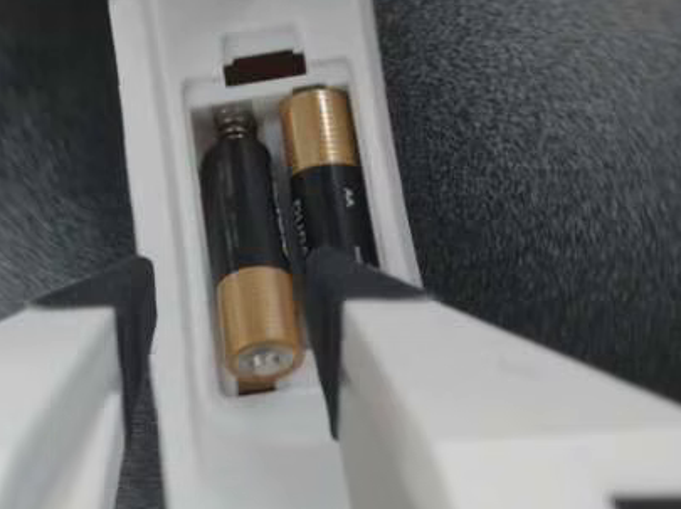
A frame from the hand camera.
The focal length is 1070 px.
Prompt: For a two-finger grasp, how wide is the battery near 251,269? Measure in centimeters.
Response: 1.4 centimeters

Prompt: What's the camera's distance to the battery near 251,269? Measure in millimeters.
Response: 192 millimeters

